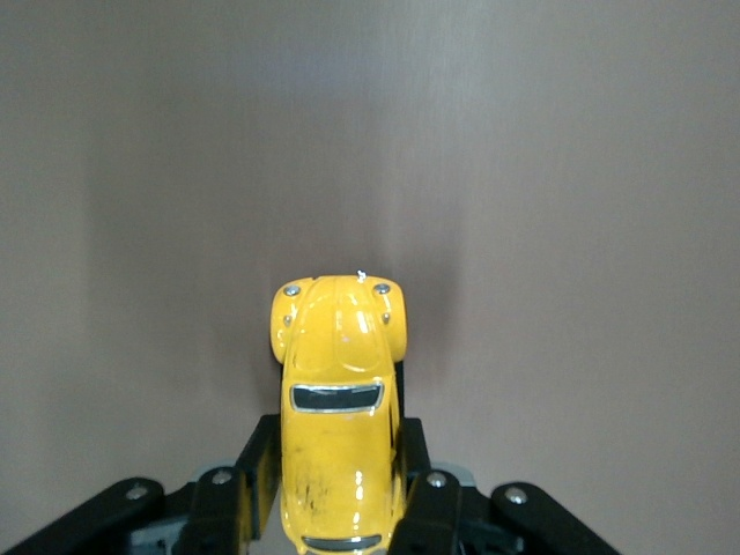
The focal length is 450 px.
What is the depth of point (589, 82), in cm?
17.2
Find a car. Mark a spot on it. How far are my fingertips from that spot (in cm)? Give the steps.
Where the fingertips would meet: at (343, 442), depth ≈ 16.4 cm
Car: at (338, 405), depth ≈ 13.7 cm
Forward = object depth − fingertip depth = 13.7 − 16.4 = -2.7 cm
Right of the fingertips ≈ 0.0 cm
Down from the fingertips ≈ -2.1 cm
Total distance = √(forward² + right² + down²) = √((-2.7)² + 0.0² + (-2.1)²) = 3.4 cm
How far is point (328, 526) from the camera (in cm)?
13.6
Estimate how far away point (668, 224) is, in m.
0.176
